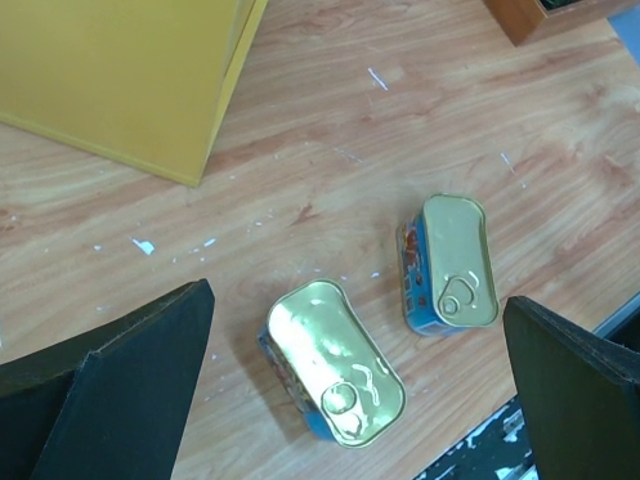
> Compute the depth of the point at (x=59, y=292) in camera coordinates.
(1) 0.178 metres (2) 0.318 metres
2
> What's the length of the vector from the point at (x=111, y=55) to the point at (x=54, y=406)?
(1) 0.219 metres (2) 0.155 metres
1
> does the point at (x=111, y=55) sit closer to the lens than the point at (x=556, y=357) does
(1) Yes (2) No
2
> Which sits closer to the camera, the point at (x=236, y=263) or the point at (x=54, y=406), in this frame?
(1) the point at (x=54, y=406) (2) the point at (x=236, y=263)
1
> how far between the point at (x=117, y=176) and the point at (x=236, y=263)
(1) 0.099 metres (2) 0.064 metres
1
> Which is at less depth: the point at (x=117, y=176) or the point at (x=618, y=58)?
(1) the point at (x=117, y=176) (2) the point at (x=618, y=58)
1
